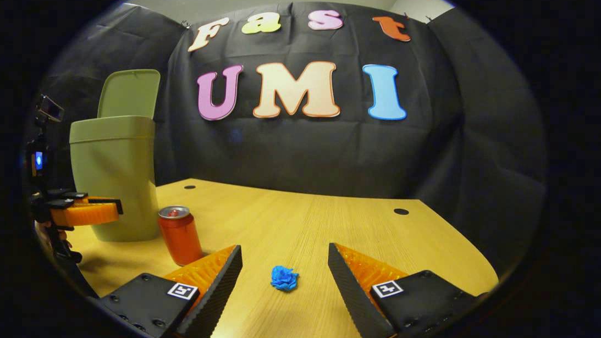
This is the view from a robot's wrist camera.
Prompt: Which of these two is further from the camera: pixel (175,280), pixel (224,55)?
1. pixel (175,280)
2. pixel (224,55)
Response: 2

Prompt: Of pixel (183,123) and pixel (349,176), which lies nearer to the camera?
1. pixel (349,176)
2. pixel (183,123)
Response: 1

Prompt: How far apart are pixel (183,123) and pixel (212,144) in real space, point to point?
1. 59.1cm
2. 20.0cm
3. 28.7cm
4. 41.2cm
Response: 3

Prompt: Find the depth of pixel (353,65).
1. 25.6cm
2. 38.5cm
3. 58.0cm
4. 87.4cm
Response: 3

Prompt: Give the 3D distance separating pixel (349,176) and pixel (175,280).
1. 34.0cm
2. 17.5cm
3. 66.3cm
Response: 3

